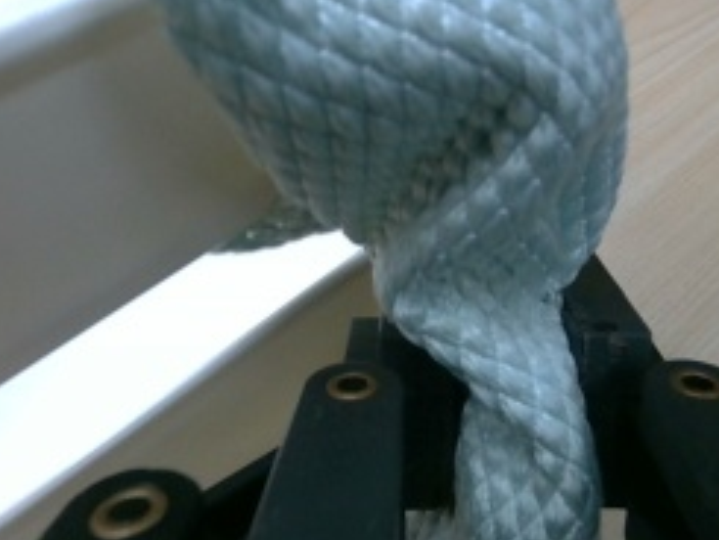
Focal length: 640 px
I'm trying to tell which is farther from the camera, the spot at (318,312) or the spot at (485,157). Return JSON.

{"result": "spot at (318,312)"}

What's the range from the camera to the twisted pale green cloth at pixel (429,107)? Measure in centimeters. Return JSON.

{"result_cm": 6.3}

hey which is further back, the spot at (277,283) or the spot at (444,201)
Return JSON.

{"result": "spot at (277,283)"}

